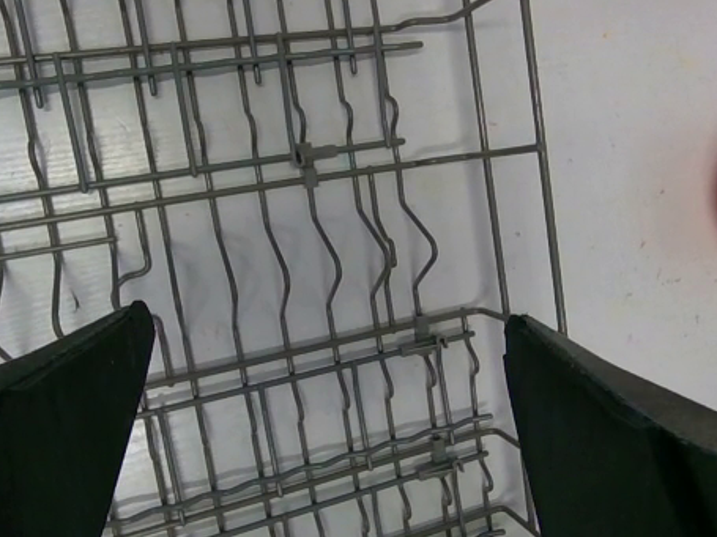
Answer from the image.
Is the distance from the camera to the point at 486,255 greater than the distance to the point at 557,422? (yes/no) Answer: Yes
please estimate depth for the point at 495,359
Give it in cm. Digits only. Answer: 42.0
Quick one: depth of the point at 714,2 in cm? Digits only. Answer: 44.4
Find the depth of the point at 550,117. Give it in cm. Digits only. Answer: 41.4
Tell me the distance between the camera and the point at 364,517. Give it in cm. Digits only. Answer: 39.8
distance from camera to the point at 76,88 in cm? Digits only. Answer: 32.7
